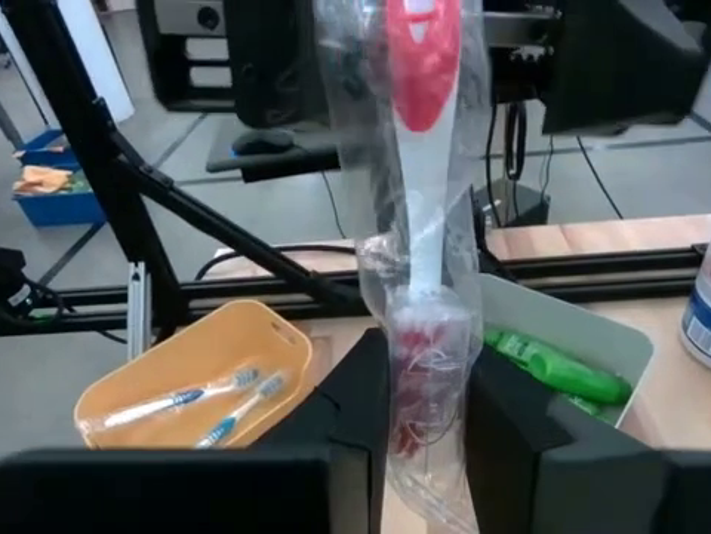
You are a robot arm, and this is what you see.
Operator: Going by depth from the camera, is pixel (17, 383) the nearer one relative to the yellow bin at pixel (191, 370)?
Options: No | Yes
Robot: No
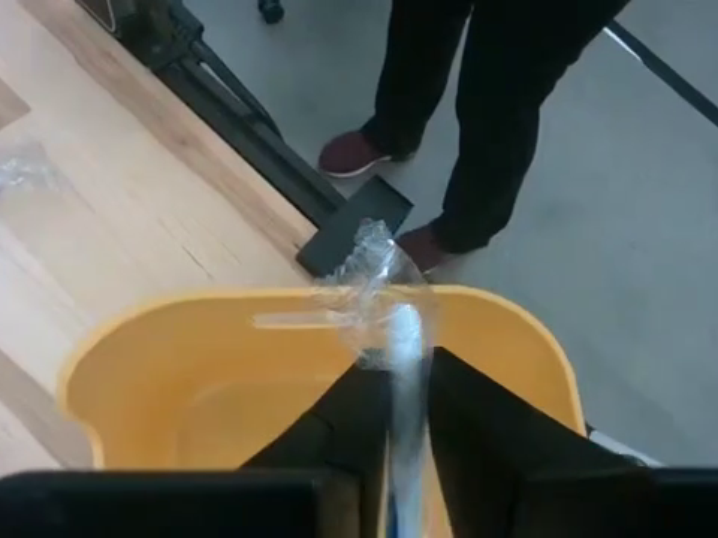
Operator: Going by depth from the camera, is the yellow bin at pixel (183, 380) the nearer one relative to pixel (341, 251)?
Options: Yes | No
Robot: Yes
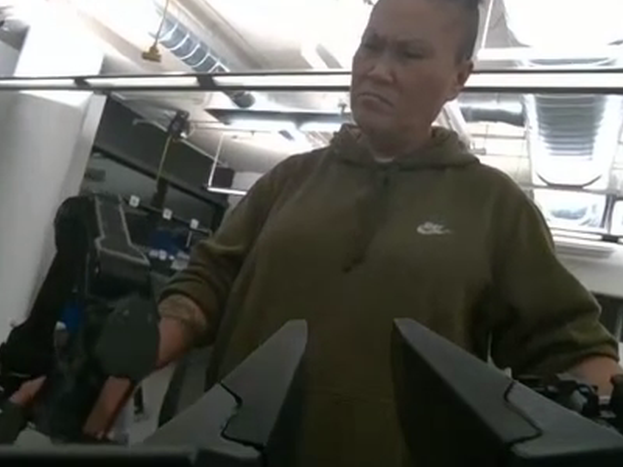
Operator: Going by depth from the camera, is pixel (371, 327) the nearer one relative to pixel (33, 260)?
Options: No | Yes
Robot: Yes
